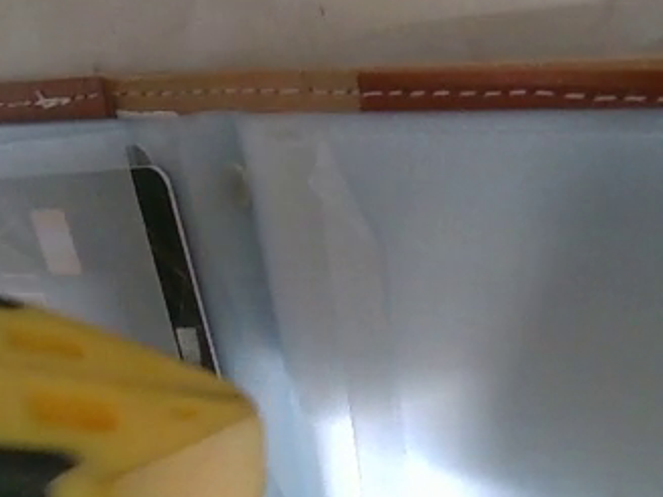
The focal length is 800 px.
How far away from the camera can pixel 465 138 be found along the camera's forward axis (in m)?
0.095

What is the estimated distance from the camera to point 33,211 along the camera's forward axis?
0.139 meters

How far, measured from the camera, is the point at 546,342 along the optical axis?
0.324 feet

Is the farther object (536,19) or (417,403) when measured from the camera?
(417,403)

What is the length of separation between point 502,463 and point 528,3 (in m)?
0.061

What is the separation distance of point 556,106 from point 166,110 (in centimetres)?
5.8

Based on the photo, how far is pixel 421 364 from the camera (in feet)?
0.360

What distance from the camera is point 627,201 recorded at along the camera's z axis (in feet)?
0.288

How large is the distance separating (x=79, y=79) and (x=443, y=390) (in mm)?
74

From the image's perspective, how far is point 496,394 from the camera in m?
0.105

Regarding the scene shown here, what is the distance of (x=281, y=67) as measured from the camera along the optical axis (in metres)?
0.110

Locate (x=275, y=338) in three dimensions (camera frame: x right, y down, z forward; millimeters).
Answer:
(-8, 14, 122)

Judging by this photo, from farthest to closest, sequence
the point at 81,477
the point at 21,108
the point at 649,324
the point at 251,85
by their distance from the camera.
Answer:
the point at 21,108
the point at 251,85
the point at 649,324
the point at 81,477

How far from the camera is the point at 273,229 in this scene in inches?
4.51

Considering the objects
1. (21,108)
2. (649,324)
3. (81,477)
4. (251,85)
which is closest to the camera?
(81,477)

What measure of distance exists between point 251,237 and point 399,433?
0.036 m

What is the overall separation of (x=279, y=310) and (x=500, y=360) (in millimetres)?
34

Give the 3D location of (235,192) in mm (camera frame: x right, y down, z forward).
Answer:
(-14, -8, 117)

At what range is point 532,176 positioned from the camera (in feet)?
0.303

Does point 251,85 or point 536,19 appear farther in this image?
point 251,85

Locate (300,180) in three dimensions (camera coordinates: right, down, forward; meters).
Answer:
(-0.004, -0.009, 0.109)

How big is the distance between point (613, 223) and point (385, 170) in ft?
0.096
